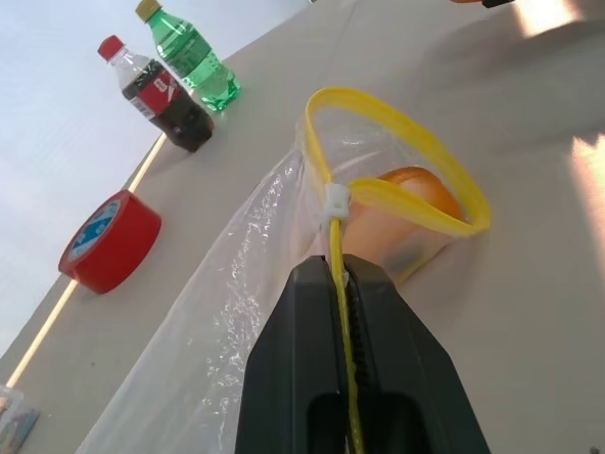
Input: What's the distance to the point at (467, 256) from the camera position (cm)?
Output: about 18.7cm
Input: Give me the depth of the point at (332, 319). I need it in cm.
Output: about 6.9cm
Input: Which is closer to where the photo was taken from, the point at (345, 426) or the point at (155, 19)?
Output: the point at (345, 426)
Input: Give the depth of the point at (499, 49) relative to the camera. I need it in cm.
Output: about 27.7cm
